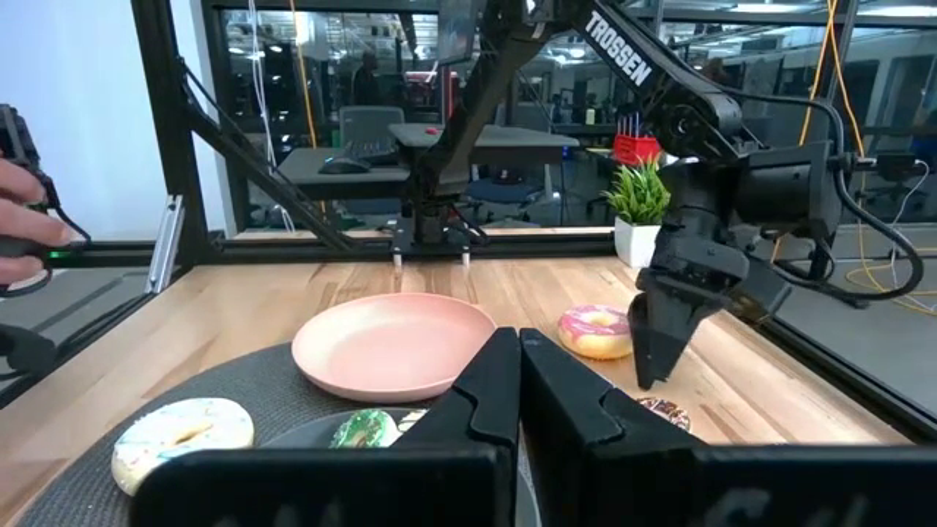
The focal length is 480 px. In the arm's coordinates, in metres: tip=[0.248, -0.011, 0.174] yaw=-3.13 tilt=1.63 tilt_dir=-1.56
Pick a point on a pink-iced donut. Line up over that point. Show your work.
Pink-iced donut: at (593, 324)
Where the gripper would land: below the image
Offset right in the image ≈ 0.113 m
Offset up in the image ≈ 0.357 m
Image right, in the arm's axes = (cos(yaw), sin(yaw)) = (cos(-3.13), sin(-3.13)) = (-1.000, -0.012)
Image up, in the arm's axes = (-sin(yaw), cos(yaw)) = (0.012, -1.000)
Move = offset right × image right + offset up × image up = 0.113 × (-1.000, -0.012) + 0.357 × (0.012, -1.000) = (-0.109, -0.358) m
Goal = tip + move = (0.248, -0.011) + (-0.109, -0.358) = (0.139, -0.369) m
Distance to move = √((-0.109)² + (-0.358)²) = 0.374 m
Lined up to begin with (within 0.02 m)? 0.374 ≥ 0.02, so no
